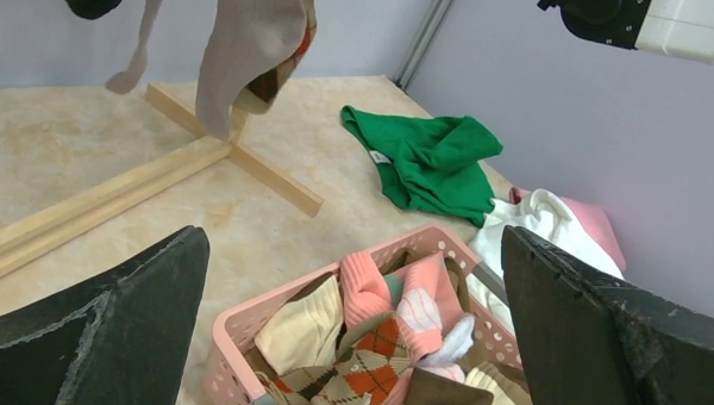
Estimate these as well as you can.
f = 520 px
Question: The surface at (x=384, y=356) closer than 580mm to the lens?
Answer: Yes.

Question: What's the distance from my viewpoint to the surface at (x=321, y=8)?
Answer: 82.8cm.

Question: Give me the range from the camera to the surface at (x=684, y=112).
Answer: 77.3cm.

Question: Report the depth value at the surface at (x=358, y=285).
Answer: 43.4cm.

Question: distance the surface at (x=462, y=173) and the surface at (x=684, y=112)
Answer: 34.8cm.

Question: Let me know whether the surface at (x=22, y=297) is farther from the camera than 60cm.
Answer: No.

